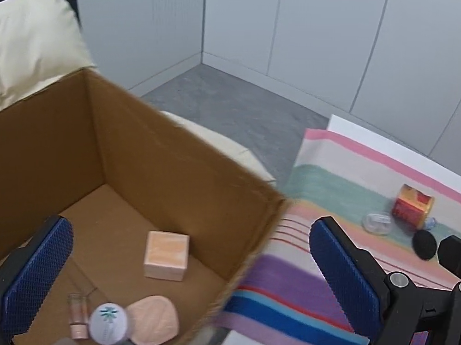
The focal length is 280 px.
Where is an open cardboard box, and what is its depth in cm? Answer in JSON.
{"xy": [188, 167], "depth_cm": 27.6}
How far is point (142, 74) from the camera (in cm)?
133.6
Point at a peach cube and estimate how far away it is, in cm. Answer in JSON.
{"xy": [167, 255], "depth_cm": 33.0}
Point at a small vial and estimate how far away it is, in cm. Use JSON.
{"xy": [78, 315], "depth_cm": 28.4}
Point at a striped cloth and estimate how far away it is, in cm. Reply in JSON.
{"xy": [331, 209], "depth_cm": 38.5}
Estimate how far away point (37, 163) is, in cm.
32.4
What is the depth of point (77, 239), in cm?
37.2
